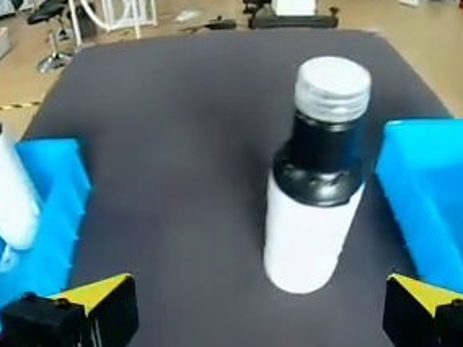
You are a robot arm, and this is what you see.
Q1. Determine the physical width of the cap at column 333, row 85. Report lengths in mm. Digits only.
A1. 39

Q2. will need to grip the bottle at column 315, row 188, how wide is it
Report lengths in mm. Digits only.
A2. 60

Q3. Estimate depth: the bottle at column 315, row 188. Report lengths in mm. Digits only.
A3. 206

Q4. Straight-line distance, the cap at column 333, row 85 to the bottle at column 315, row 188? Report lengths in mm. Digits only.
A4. 64

